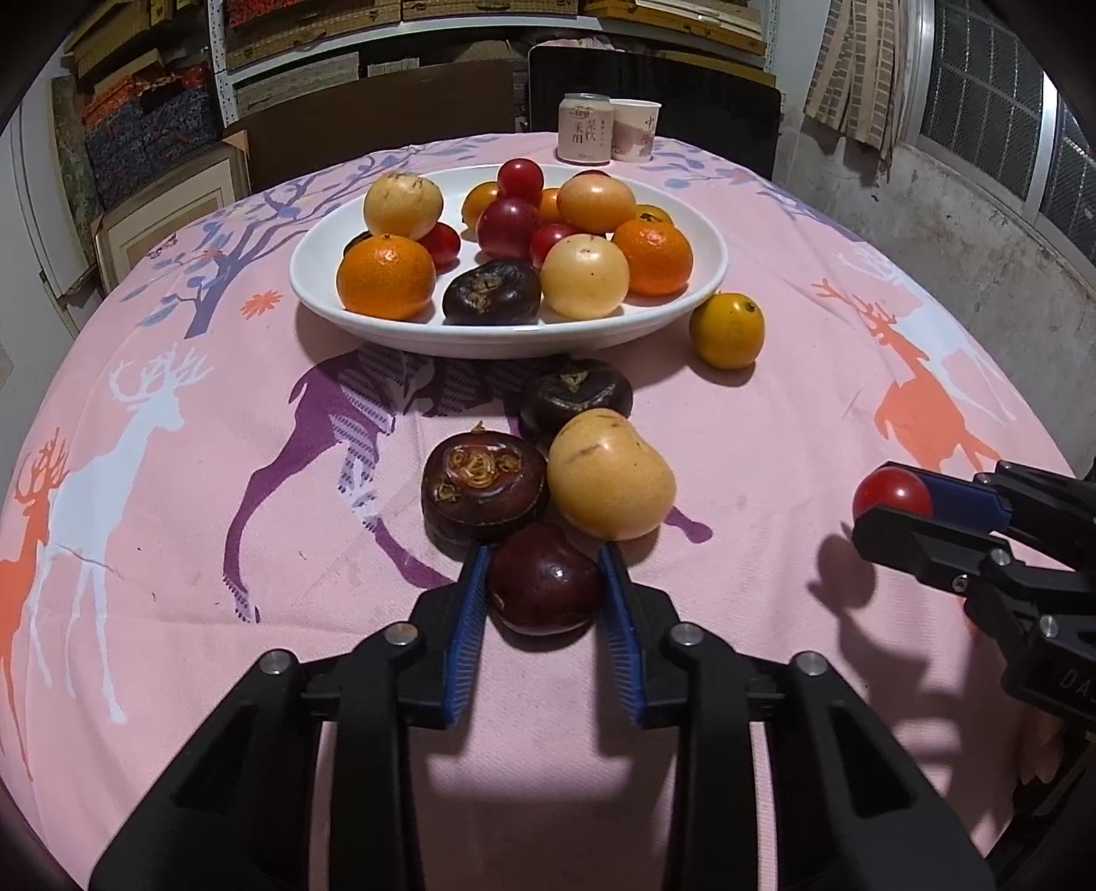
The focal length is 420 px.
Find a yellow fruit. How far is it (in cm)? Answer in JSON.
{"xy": [606, 476], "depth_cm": 11.1}
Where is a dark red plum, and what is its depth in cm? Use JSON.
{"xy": [544, 579], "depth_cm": 10.4}
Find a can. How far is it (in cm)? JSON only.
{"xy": [585, 127], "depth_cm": 37.3}
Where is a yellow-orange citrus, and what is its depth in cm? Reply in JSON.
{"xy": [726, 330], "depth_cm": 16.5}
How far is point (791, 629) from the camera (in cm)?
11.2
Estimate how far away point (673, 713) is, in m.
0.063
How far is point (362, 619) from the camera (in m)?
0.117
